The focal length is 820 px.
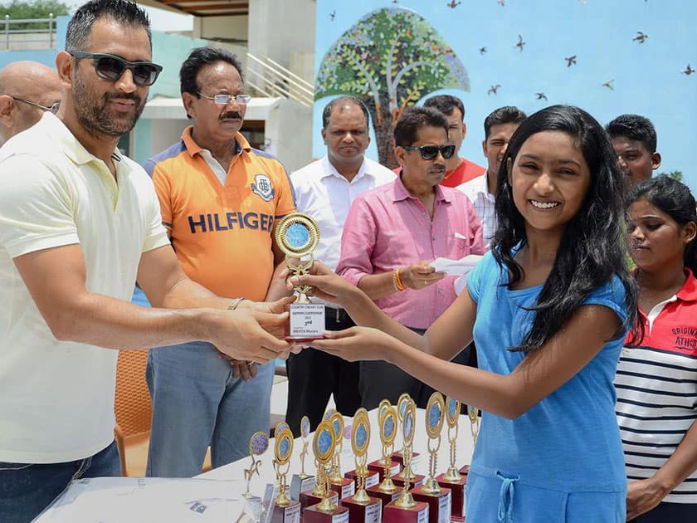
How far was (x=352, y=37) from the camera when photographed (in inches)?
780

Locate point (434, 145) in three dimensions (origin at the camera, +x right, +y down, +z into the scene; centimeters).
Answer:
(37, -50, 352)

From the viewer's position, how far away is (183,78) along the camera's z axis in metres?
3.31

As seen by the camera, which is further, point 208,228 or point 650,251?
point 208,228

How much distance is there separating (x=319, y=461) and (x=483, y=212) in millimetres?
2363

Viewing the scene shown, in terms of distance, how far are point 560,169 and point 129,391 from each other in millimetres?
2579

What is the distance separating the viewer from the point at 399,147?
364 centimetres

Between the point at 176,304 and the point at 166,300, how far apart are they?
0.05 metres

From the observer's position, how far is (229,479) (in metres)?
2.10

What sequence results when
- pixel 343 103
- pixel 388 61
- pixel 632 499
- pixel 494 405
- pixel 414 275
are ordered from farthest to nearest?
pixel 388 61 > pixel 343 103 > pixel 414 275 > pixel 632 499 > pixel 494 405

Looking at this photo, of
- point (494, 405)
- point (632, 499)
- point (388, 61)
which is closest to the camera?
point (494, 405)

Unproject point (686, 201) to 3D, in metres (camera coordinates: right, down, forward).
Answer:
(0.99, -0.18, 2.42)

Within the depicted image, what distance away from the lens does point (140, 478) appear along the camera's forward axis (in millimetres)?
1865

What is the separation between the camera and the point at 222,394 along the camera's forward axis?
117 inches

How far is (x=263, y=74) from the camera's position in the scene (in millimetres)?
20778

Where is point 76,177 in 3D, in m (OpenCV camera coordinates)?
(-0.60, -0.19, 1.81)

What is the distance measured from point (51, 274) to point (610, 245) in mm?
1156

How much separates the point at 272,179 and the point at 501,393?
1802mm

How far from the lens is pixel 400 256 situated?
349cm

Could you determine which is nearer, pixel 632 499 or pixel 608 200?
pixel 608 200

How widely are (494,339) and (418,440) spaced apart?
36.7 inches

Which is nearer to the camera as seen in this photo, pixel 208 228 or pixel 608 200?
pixel 608 200

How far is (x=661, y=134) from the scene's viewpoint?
53.1 feet
